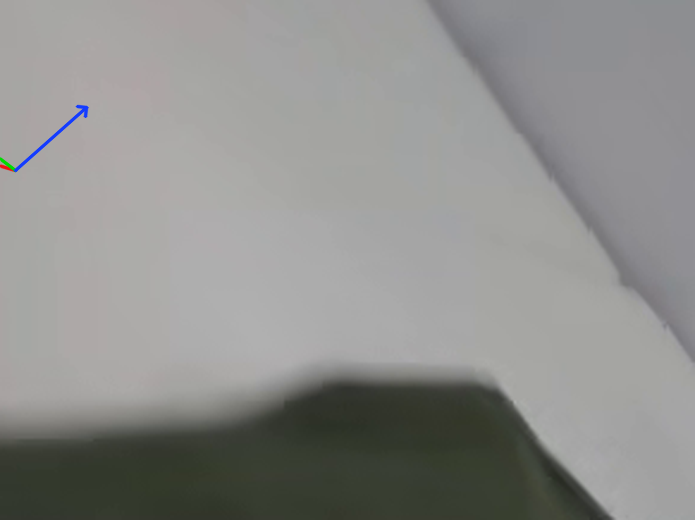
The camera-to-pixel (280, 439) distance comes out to 46 cm.
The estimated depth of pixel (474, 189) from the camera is 82 cm.
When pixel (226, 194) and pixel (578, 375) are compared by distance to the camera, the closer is pixel (226, 194).
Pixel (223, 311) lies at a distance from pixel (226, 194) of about 8 cm.
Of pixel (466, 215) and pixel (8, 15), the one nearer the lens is pixel (8, 15).
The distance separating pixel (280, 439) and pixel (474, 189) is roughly 38 cm.
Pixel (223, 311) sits 50 cm from the camera.
